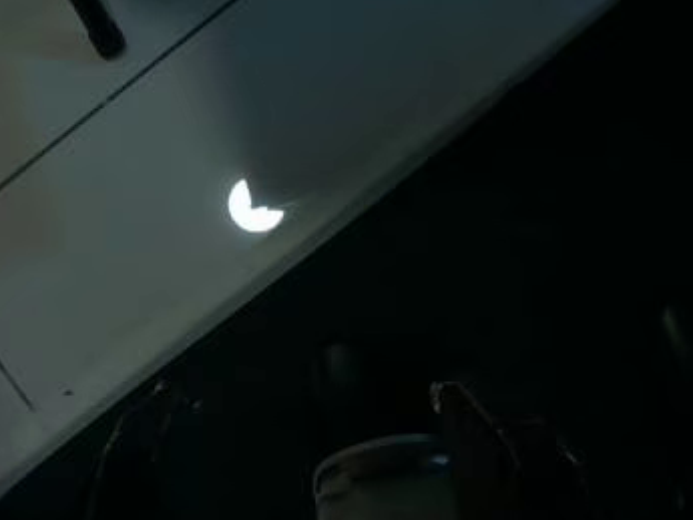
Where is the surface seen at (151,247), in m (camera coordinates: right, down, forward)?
(-0.167, -0.010, 0.681)

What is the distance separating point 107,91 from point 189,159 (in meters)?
0.093

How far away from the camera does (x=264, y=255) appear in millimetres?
683

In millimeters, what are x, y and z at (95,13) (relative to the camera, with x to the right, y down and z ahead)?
(-202, -199, 636)

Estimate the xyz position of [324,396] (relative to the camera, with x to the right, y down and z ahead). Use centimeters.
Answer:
(-1.9, 11.6, 68.1)

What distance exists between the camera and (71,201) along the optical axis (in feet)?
2.229

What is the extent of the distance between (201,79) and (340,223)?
0.560 feet

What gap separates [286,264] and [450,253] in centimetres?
13.7

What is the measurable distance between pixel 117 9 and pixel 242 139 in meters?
0.157

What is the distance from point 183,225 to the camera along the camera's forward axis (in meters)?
0.682

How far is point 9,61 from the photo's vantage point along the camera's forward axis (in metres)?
0.672

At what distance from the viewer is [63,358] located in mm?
680

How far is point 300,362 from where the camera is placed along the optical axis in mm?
683

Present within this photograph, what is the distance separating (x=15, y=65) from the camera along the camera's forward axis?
0.673 m

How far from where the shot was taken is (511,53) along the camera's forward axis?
2.268 ft

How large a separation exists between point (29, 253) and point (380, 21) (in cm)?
36.1

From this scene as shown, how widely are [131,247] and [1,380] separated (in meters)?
0.167

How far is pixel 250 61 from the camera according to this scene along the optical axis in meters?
0.684
